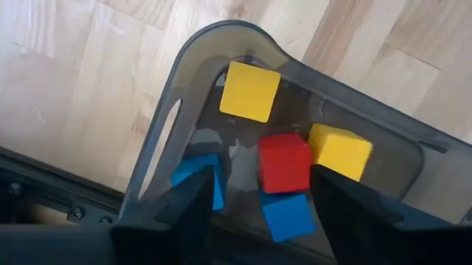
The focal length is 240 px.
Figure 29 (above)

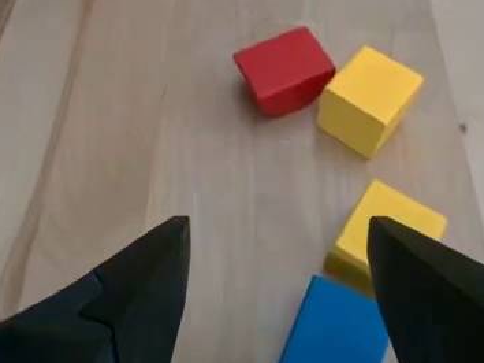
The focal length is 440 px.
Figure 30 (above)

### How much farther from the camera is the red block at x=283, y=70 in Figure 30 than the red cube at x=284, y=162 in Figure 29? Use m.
0.051

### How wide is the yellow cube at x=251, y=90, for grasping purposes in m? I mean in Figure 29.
0.029

